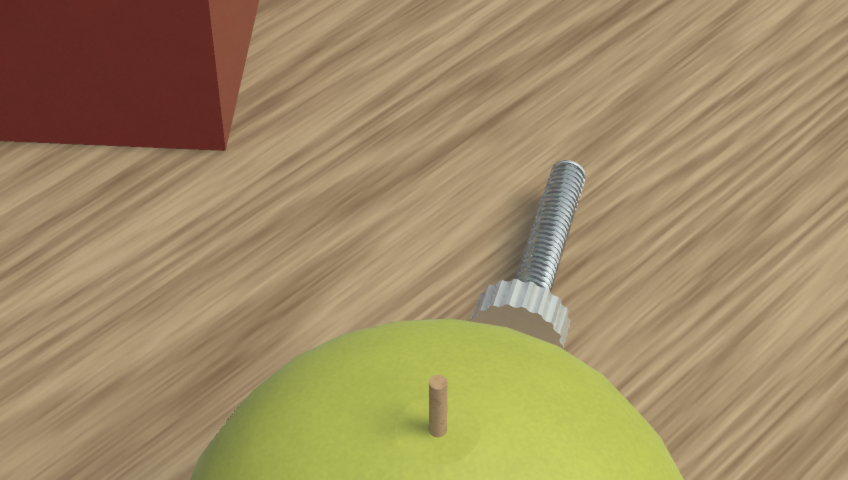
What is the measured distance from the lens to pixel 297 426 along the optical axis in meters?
0.229

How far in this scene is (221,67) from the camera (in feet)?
1.197

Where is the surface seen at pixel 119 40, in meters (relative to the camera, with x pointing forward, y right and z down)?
(0.355, -0.066, -0.043)

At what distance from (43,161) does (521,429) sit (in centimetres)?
18.5

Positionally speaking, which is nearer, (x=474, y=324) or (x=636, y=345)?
(x=474, y=324)

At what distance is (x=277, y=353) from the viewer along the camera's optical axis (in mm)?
333

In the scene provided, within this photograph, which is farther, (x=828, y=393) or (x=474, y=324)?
(x=828, y=393)

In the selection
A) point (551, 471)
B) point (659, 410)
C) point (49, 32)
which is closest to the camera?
point (551, 471)

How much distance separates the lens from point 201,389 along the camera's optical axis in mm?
327

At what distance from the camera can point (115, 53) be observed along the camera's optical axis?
1.172 ft

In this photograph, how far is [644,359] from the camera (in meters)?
0.332

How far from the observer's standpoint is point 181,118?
369 mm

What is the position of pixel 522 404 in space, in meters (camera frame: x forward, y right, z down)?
(0.229, 0.014, 0.023)

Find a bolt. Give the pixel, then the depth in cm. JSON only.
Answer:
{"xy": [538, 265], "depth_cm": 33.3}

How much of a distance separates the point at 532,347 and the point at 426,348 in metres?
0.017

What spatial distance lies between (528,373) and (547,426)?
11 millimetres

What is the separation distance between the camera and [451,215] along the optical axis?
36.2 centimetres

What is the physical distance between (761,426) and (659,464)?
90mm
